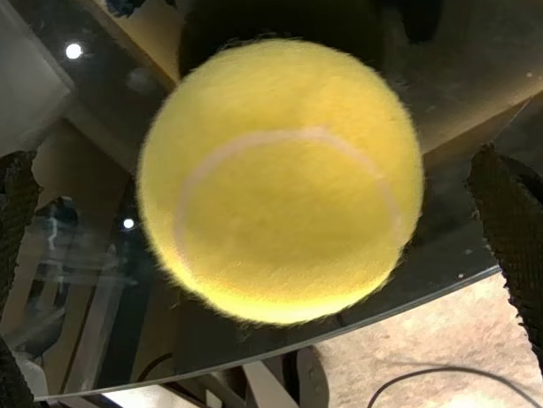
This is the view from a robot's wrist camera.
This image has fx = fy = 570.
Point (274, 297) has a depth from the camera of 12.1 cm.
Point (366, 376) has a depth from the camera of 94.3 cm.
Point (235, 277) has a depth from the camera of 11.9 cm.
